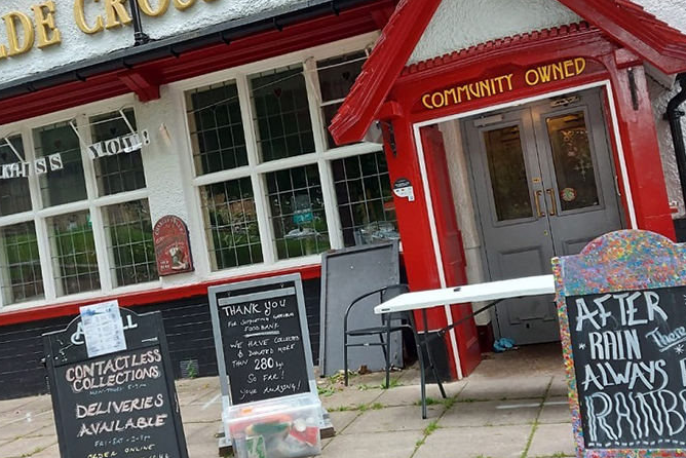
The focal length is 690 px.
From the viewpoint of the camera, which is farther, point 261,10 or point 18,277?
point 18,277

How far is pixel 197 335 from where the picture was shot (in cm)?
812

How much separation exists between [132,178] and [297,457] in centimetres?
499

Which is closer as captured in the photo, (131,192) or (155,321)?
(155,321)

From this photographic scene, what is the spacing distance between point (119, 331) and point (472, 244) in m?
3.89

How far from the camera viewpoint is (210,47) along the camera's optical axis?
760 cm

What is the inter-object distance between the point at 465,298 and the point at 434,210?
4.82 ft

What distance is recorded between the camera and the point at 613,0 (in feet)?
16.5

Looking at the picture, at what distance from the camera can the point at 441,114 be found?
232 inches

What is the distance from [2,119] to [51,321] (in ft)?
8.84

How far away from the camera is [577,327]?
379 centimetres

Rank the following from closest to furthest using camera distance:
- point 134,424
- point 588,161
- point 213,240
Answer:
point 134,424
point 588,161
point 213,240

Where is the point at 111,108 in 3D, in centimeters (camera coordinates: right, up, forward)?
(-286, 149, 854)

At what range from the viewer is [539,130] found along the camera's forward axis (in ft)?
23.2

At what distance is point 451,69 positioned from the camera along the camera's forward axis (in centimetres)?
567

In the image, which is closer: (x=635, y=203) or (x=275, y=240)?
(x=635, y=203)

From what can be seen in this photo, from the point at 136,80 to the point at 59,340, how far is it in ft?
14.2

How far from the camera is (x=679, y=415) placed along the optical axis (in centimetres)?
357

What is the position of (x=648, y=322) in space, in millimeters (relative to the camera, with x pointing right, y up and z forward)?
(1622, -499, 3651)

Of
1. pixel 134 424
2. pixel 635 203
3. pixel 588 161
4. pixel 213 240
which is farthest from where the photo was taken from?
pixel 213 240

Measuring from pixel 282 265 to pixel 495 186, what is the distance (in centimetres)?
252

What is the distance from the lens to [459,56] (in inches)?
221

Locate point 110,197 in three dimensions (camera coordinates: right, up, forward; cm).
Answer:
(-288, 39, 859)
